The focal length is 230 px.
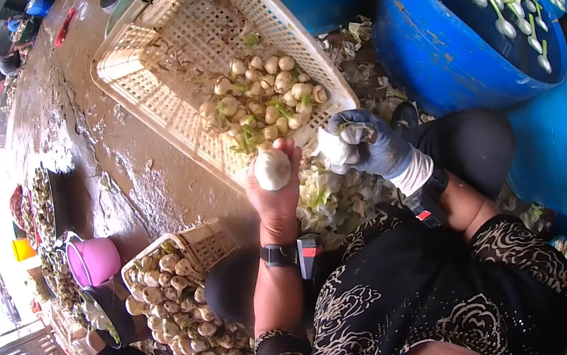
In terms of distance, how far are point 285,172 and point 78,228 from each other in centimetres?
143.5

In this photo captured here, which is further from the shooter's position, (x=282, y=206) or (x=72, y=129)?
(x=72, y=129)

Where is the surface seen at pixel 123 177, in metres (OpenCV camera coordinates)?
(-0.730, 0.003, 0.872)

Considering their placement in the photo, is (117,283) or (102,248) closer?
(117,283)

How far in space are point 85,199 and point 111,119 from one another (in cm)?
48.0

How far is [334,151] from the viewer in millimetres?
271

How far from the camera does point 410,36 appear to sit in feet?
1.302

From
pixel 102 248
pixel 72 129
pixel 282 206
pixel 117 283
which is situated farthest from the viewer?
pixel 72 129

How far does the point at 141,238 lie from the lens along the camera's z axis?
0.870 meters

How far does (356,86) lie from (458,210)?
53.9 cm

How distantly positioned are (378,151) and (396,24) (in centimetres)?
39.6

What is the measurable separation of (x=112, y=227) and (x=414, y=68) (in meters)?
1.359

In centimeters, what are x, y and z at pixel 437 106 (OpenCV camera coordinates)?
(48.4, -22.0, 58.4)

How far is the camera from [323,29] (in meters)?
0.673

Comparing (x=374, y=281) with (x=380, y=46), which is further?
(x=380, y=46)

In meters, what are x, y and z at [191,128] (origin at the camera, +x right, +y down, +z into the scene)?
(-0.223, -0.117, 0.524)

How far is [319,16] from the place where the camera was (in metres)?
0.642

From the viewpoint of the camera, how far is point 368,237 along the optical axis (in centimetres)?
40.4

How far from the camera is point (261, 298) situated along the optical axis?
33.2cm

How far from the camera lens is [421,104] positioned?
614 millimetres

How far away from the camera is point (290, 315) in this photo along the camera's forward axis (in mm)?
314

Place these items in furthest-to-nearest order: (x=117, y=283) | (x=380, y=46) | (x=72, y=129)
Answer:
(x=72, y=129) → (x=117, y=283) → (x=380, y=46)

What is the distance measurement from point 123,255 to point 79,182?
49.6cm
